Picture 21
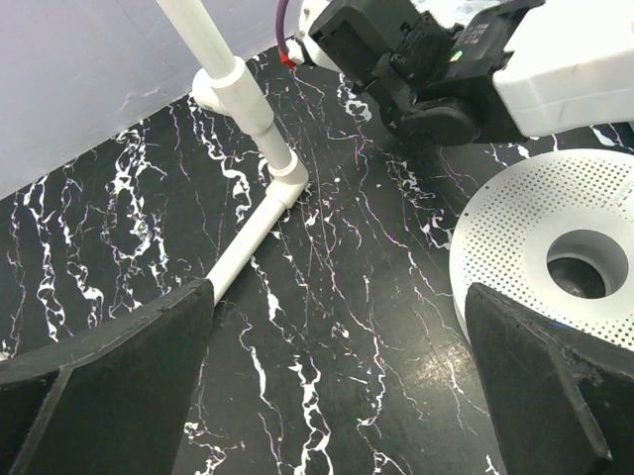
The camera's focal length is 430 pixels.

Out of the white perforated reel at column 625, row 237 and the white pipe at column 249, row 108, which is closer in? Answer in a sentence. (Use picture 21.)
The white perforated reel at column 625, row 237 and the white pipe at column 249, row 108 differ in depth, and the closer of them is the white perforated reel.
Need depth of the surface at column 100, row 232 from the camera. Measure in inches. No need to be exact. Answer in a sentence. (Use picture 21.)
Looking through the camera, the surface at column 100, row 232 is about 22 inches away.
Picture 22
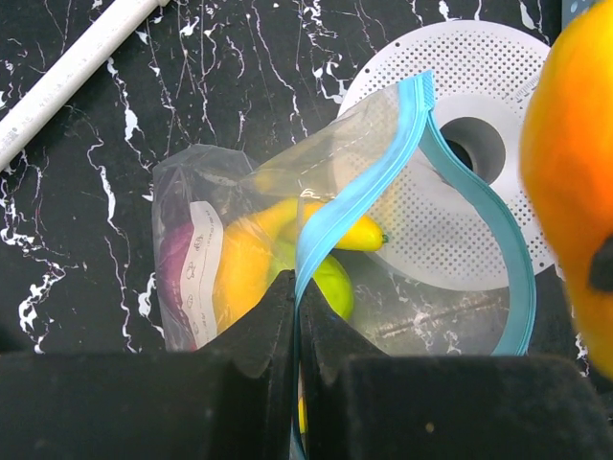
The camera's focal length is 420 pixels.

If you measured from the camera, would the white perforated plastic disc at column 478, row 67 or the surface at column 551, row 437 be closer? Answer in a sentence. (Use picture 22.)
Checking the white perforated plastic disc at column 478, row 67 against the surface at column 551, row 437, the one with less depth is the surface at column 551, row 437.
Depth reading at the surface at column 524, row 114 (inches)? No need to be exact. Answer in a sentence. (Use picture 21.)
In camera coordinates, the surface at column 524, row 114 has a depth of 9 inches.
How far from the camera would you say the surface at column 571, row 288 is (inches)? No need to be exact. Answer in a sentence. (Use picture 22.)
The surface at column 571, row 288 appears at a camera distance of 5 inches.
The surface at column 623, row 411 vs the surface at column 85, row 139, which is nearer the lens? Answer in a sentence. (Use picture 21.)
From the camera's viewpoint, the closer of the surface at column 623, row 411 and the surface at column 85, row 139 is the surface at column 623, row 411.
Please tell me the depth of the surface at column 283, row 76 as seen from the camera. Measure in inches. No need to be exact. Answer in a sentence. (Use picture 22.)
The surface at column 283, row 76 is at a depth of 15 inches.
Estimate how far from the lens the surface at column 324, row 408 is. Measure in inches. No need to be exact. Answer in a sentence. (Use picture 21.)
The camera depth at the surface at column 324, row 408 is 15 inches.
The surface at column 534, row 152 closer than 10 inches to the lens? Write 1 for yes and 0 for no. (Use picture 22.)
1
